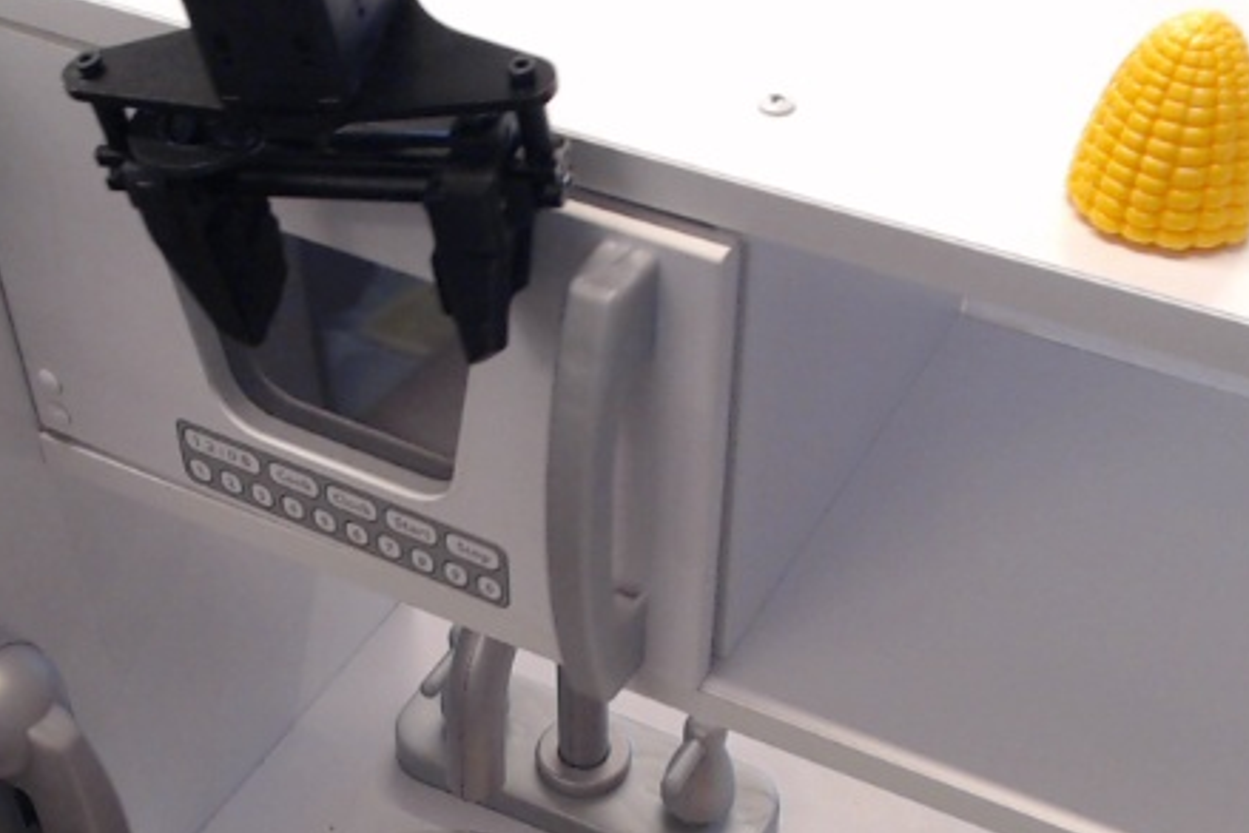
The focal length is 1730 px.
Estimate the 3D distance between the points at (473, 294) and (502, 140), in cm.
3.4
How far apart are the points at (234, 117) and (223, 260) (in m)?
0.042
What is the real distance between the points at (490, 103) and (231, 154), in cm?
6.3
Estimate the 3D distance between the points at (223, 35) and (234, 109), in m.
0.018
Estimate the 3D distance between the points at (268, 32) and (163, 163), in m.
0.048
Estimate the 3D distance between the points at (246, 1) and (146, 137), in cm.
5.3
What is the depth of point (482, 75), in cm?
33.4
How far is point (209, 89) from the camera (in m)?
0.344
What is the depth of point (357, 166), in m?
0.352
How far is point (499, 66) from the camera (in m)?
0.334
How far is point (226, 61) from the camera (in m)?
0.328
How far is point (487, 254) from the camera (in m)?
0.352
